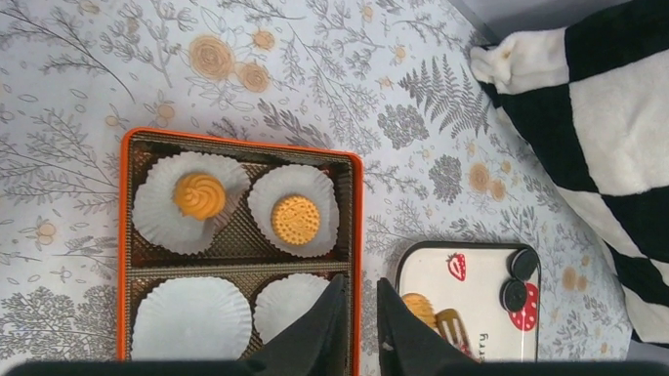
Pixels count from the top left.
The breadth of the round golden cookie at column 296, row 216 is about 5 centimetres.
The physical width of the swirl at column 198, row 188 comes out to 4 centimetres.
Between the swirl at column 198, row 188 and the round golden cookie at column 296, row 216, the nearer to the camera turns out to be the swirl.
